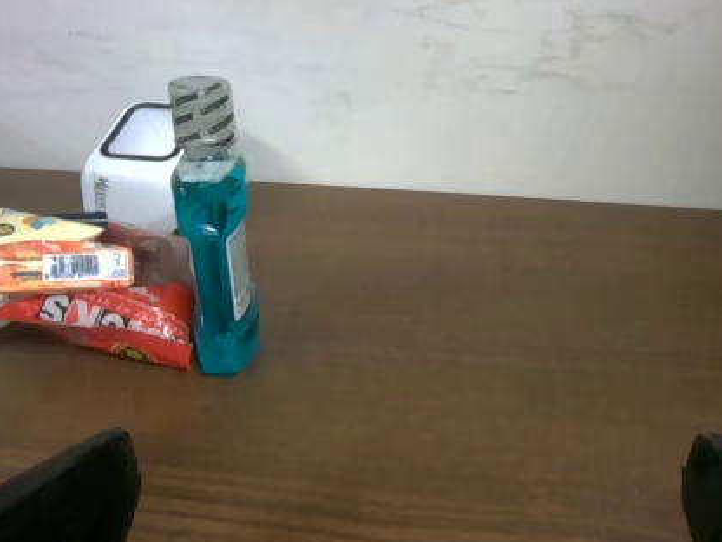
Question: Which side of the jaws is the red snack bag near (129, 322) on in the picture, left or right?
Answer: left

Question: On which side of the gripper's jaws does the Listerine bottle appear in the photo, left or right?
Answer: left

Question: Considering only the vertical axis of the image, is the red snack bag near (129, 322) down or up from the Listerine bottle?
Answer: down

